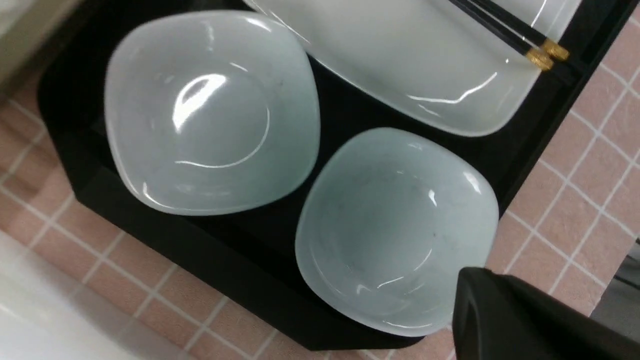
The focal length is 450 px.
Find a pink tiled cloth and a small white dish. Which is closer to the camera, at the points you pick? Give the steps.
Pink tiled cloth: pixel (570, 223), depth: about 34.4 cm
Small white dish: pixel (398, 223), depth: about 31.2 cm
Comparison: 31.2 < 34.4
Closer: small white dish
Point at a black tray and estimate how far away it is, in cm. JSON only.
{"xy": [232, 248], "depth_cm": 27.3}
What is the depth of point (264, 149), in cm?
29.6
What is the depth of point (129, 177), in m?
0.26
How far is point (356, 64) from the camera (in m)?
0.31
